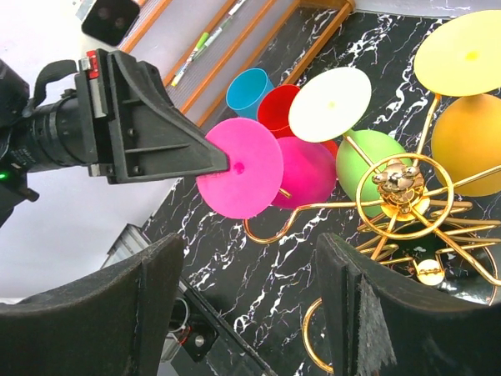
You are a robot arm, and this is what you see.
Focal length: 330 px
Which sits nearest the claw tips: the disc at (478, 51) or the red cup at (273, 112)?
The disc

